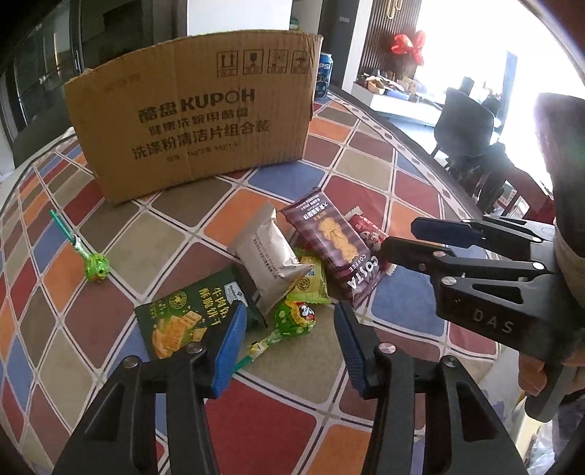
**Question:** How long is the maroon packet at pixel (315, 218) at its longest point?
**Answer:** 90mm

**Question:** What distance separates the maroon packet at pixel (315, 218) from the cardboard box at pixel (167, 114)?
**Answer:** 152mm

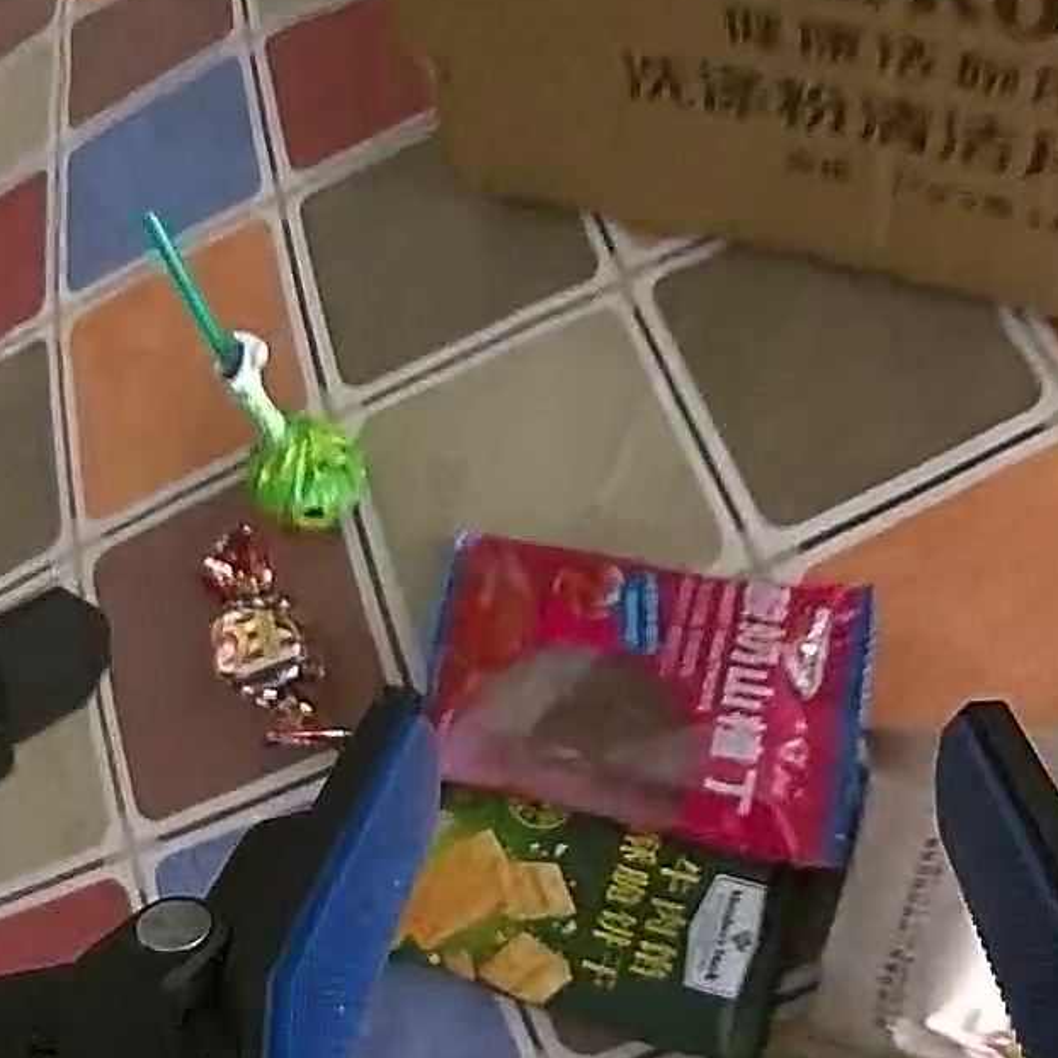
**Question:** How long is the pink packet at pixel (657, 698) at its longest point?
**Answer:** 78mm

